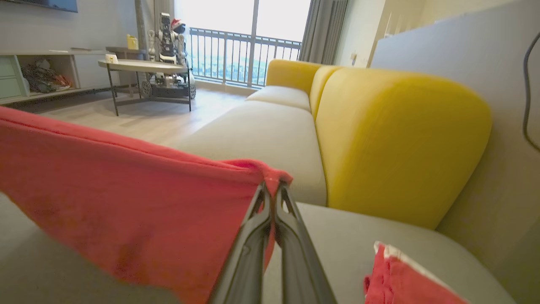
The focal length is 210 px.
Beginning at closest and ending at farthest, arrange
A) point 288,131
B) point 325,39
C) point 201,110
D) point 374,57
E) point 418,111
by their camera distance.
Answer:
1. point 418,111
2. point 288,131
3. point 374,57
4. point 201,110
5. point 325,39

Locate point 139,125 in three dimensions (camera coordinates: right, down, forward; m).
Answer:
(-1.025, -0.204, 1.601)

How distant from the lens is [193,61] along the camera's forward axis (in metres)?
3.105

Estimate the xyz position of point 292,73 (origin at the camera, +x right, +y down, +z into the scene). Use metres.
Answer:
(0.221, -0.823, 2.199)

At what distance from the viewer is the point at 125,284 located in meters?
0.244

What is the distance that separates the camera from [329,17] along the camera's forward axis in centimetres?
256.7

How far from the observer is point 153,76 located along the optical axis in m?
2.346

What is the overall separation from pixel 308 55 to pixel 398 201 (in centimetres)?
263.3

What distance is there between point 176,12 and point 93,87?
156.4 centimetres

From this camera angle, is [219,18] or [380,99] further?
[219,18]

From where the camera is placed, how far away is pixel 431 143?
41.6cm

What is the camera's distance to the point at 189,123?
178.7cm

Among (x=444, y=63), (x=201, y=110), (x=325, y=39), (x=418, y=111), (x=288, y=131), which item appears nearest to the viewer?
(x=418, y=111)

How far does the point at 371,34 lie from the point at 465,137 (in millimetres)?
1281

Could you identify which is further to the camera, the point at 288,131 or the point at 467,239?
the point at 288,131

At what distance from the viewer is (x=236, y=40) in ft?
9.551

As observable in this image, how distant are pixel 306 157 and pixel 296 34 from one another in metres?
2.628

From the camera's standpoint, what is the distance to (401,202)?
49.6 centimetres

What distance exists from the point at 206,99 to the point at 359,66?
1.779 metres

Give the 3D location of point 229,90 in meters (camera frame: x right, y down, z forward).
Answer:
(-0.614, -0.911, 3.104)

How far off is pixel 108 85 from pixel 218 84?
4.568 ft

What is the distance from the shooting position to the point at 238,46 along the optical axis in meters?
2.939
